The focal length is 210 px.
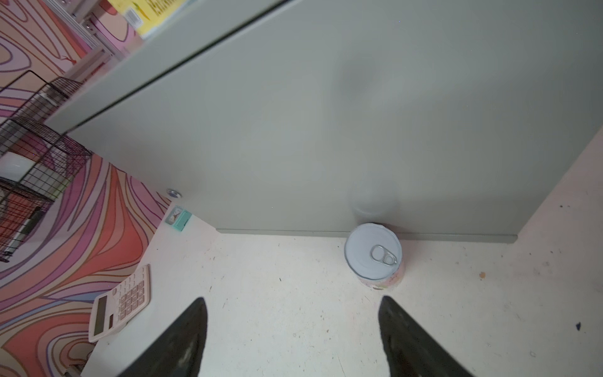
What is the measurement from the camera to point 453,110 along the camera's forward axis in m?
0.15

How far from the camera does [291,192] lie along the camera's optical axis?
29.2 cm

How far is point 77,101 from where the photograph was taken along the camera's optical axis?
0.750ft

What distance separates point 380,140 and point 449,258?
22.2cm

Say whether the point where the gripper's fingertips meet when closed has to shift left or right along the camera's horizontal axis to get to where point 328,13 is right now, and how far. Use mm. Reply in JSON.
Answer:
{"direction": "right", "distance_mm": 23}

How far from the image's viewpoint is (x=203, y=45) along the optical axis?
0.15m

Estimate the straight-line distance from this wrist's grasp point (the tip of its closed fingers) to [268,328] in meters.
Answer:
0.32

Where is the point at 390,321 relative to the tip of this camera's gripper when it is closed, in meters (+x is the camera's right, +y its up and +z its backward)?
(0.041, 0.001, 0.010)

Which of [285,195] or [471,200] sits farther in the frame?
[285,195]

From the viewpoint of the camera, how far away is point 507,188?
7.85 inches

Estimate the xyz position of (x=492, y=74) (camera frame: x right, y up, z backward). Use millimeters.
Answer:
(121, 63, -125)

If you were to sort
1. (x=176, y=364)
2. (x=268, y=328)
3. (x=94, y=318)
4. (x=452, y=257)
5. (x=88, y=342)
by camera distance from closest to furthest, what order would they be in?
1. (x=176, y=364)
2. (x=452, y=257)
3. (x=268, y=328)
4. (x=94, y=318)
5. (x=88, y=342)

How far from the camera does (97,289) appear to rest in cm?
60.0

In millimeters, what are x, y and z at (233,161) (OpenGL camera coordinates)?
(-69, 30, -262)

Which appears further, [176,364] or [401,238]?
[401,238]

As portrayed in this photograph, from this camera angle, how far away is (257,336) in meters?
0.36

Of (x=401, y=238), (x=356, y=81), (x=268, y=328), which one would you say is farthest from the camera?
(x=268, y=328)

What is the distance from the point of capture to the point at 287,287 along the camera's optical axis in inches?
14.97

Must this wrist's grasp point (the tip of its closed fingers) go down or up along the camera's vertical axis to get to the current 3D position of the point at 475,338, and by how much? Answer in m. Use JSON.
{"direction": "down", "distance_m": 0.113}

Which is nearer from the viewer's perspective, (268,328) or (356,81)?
(356,81)

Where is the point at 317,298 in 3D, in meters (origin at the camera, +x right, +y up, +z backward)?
(0.046, -0.170, -0.347)

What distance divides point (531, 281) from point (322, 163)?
0.28m

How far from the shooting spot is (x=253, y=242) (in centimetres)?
46.9

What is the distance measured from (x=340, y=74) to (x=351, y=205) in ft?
0.58

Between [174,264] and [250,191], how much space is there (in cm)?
38.7

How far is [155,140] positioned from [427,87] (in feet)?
0.92

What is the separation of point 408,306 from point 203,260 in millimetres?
434
